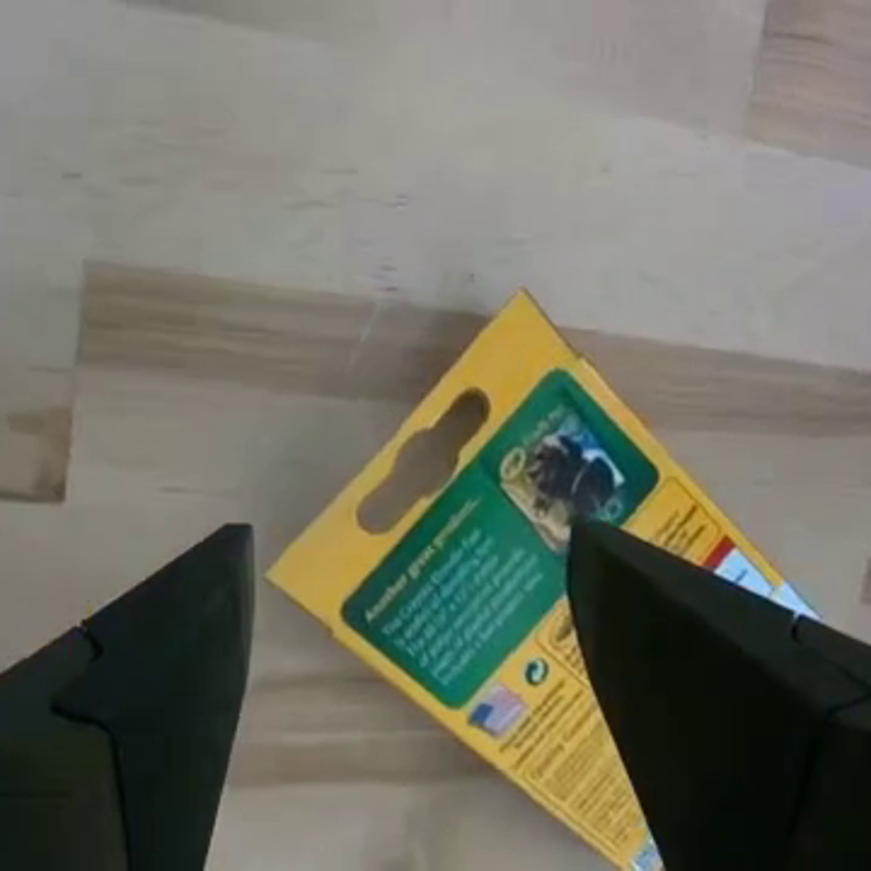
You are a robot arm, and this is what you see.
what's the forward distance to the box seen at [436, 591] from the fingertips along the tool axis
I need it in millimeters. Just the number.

36

